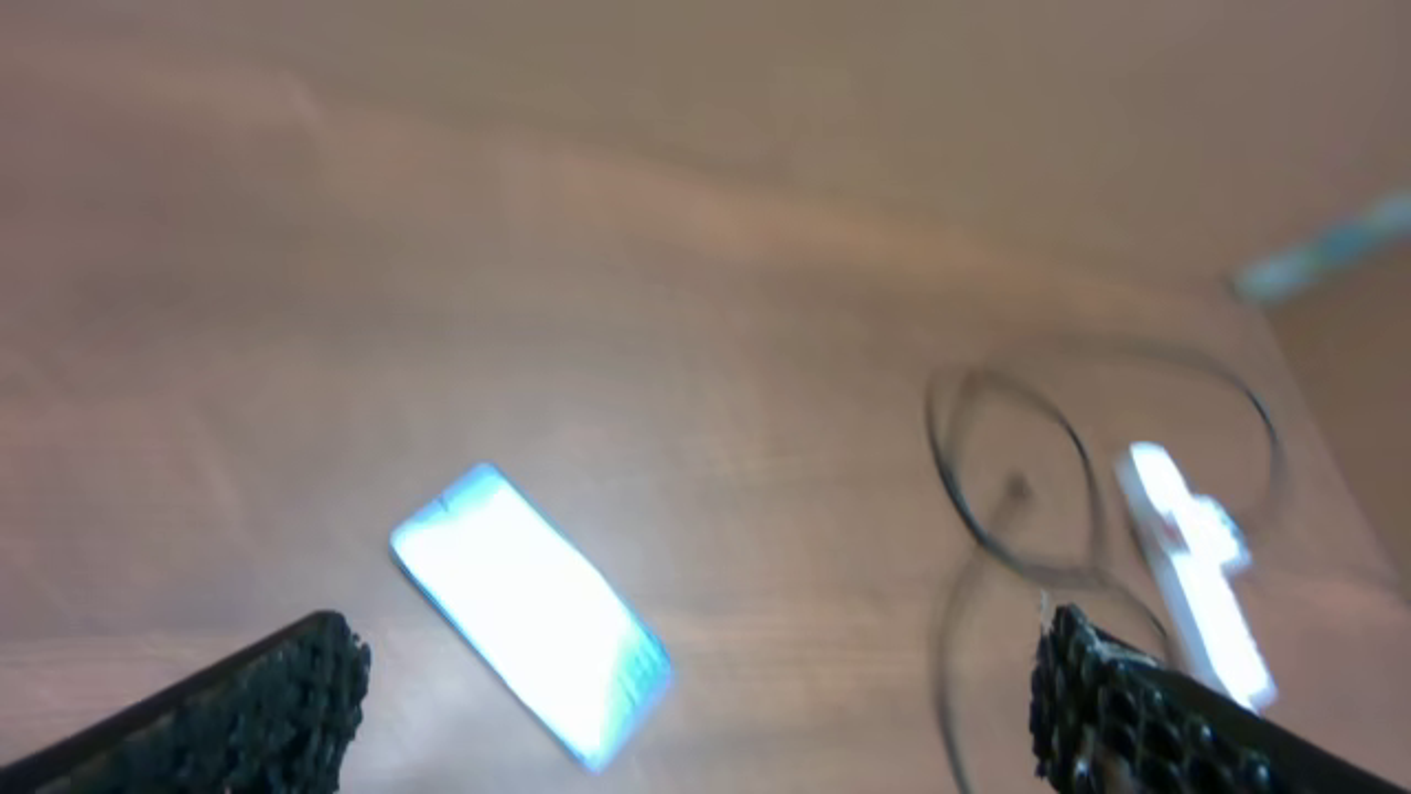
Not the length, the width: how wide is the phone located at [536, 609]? Approximately 0.078 m
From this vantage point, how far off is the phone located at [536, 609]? Approximately 0.412 m
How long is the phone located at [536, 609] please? Approximately 0.173 m
